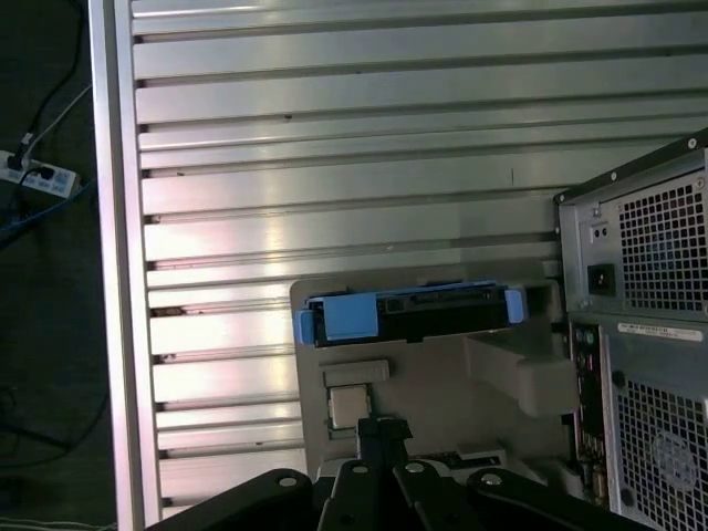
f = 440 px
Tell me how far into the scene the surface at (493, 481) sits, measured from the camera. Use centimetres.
10.7
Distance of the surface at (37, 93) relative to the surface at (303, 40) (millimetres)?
1216
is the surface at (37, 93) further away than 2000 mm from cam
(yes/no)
No.
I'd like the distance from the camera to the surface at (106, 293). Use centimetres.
37.1
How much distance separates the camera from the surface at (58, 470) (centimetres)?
116.5
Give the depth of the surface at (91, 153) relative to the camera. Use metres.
1.210
